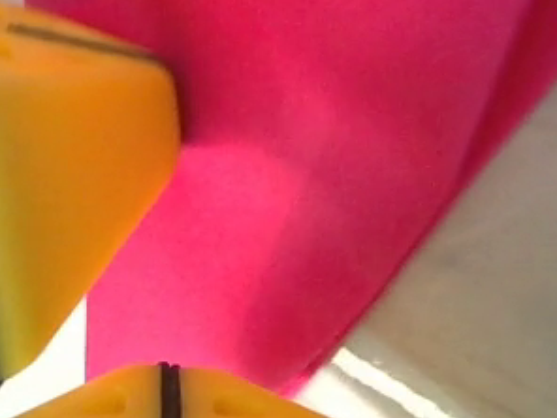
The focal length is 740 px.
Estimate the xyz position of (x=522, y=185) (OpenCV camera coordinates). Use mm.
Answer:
(23, -3, 76)

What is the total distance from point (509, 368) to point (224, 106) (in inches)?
1.75

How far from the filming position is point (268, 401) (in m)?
0.083

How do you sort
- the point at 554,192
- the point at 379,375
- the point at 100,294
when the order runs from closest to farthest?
1. the point at 554,192
2. the point at 379,375
3. the point at 100,294

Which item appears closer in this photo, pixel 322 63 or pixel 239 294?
pixel 322 63

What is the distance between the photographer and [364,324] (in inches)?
3.80

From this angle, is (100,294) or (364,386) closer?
(364,386)

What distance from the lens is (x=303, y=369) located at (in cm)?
10.6

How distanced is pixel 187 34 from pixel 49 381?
0.099 metres

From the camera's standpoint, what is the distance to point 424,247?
8.6 cm

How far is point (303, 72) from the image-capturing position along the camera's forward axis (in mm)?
86

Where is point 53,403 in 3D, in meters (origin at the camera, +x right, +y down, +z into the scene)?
(-0.024, 0.021, 0.079)

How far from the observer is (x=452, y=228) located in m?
0.083

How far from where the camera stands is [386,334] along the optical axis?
0.311 feet

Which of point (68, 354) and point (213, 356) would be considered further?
point (68, 354)

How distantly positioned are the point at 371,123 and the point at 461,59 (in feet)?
0.042

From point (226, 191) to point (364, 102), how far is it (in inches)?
1.04

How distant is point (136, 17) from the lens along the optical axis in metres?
0.100

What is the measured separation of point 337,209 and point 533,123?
2.6cm

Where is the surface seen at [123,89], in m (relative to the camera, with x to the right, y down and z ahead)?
(-0.018, -0.014, 0.084)

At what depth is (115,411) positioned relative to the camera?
8.1 centimetres

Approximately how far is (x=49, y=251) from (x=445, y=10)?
47mm

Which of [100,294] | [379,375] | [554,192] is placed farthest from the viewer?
[100,294]
